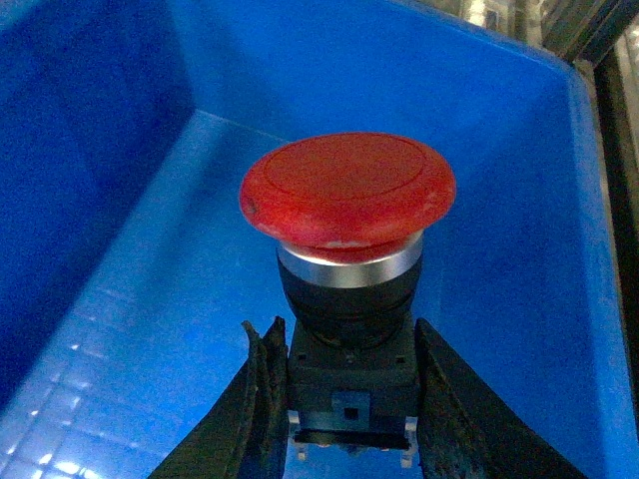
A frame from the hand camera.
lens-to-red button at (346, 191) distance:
7 centimeters.
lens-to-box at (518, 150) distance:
30 centimeters.
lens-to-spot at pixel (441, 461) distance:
7 centimeters.
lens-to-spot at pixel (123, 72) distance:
29 centimeters.
